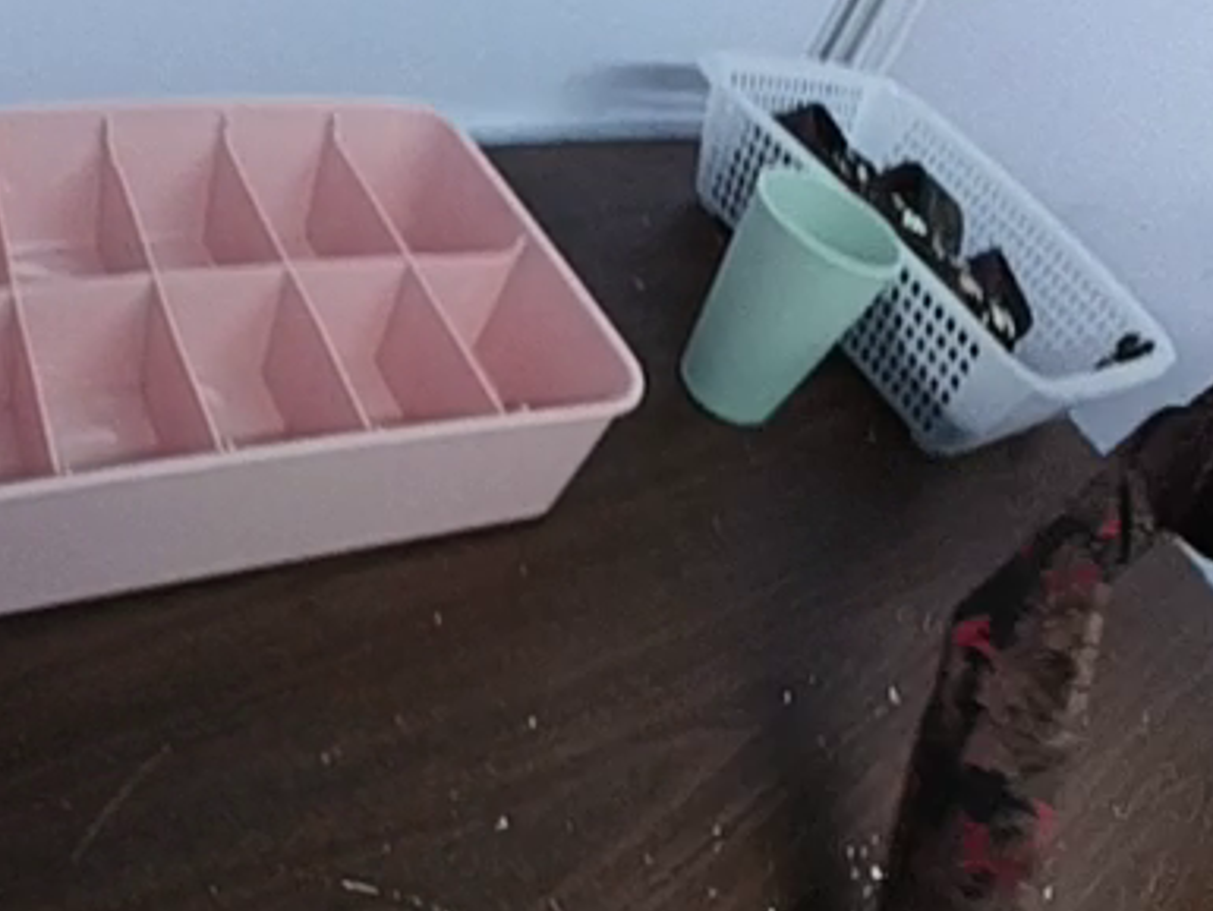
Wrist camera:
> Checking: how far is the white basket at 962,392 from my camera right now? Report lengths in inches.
That's 22.5 in.
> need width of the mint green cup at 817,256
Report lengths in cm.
That'd be about 7.2 cm.
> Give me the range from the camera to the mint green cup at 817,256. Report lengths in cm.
Approximately 48.0 cm.
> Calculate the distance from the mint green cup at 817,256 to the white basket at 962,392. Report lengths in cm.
Around 16.0 cm.
